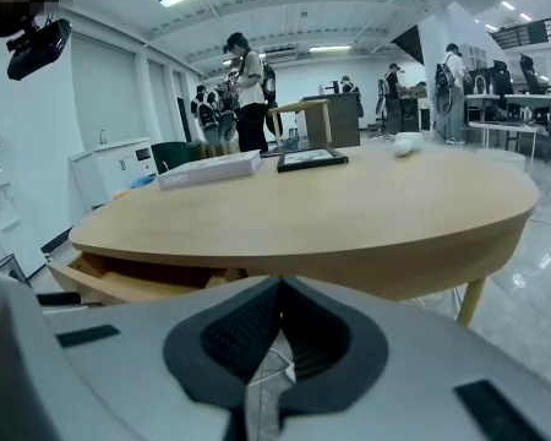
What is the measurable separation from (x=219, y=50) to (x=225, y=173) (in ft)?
16.968

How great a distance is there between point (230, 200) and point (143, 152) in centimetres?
262.1

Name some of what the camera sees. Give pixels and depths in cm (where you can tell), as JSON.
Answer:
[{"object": "drawer", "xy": [129, 279]}, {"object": "flat box", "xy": [207, 167], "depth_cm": 42.1}, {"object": "tabletop", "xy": [325, 206], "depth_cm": 22.0}]

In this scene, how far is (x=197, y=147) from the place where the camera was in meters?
3.610

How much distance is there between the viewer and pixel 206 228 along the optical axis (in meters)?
0.223

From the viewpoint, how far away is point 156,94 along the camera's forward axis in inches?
119.51

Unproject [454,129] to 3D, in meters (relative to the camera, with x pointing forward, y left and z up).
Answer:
(2.101, -3.073, 1.416)

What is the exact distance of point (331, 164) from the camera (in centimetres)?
37.9

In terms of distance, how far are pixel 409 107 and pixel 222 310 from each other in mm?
5186

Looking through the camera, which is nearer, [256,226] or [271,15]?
[256,226]

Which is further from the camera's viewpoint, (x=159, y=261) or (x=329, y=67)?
(x=329, y=67)

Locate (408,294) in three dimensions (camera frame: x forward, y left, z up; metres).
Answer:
(0.195, -0.159, -0.097)

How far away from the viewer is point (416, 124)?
3.391 meters

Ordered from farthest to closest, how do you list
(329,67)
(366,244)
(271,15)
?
(329,67), (271,15), (366,244)

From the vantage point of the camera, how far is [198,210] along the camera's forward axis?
282 mm

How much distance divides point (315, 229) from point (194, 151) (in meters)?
3.860

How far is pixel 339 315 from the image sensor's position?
8.6cm

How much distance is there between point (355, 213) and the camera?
19.0cm
